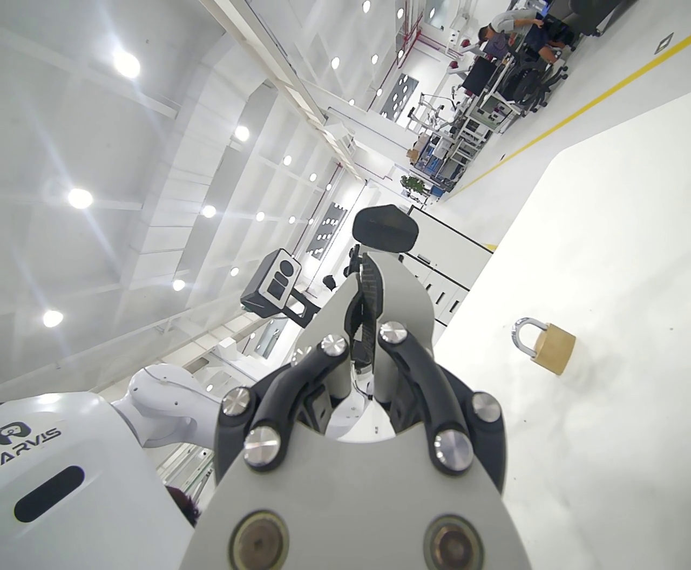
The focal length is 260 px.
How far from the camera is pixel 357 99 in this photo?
5820 millimetres

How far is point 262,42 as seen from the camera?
2.94 meters

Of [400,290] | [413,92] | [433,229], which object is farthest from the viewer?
[413,92]

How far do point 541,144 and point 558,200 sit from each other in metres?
3.09

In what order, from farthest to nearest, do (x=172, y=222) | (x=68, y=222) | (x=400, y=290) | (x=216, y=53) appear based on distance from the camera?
(x=172, y=222)
(x=216, y=53)
(x=68, y=222)
(x=400, y=290)

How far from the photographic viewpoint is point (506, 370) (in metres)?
0.34

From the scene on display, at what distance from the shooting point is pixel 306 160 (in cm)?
567.3

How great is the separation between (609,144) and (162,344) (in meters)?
5.86

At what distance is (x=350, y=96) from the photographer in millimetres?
5575

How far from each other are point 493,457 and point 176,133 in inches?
161.27

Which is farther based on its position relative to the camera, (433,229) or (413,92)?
(413,92)

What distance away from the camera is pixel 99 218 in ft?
9.29

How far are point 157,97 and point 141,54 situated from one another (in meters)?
0.42

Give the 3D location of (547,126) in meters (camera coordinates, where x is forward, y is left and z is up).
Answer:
(2.736, -2.264, 1.642)

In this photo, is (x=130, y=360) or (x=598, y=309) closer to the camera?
(x=598, y=309)

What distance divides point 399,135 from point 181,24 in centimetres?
404.6

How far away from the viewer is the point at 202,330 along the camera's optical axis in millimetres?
5317

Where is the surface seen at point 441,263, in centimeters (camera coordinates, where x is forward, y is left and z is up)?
(207.1, -77.8, 7.7)

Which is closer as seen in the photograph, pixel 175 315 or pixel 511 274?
pixel 511 274

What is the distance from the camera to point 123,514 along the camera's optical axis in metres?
0.26

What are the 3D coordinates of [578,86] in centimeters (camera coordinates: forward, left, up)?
(246.8, -244.8, 196.1)

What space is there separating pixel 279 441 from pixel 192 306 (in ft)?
18.55

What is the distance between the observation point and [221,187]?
4.10 meters
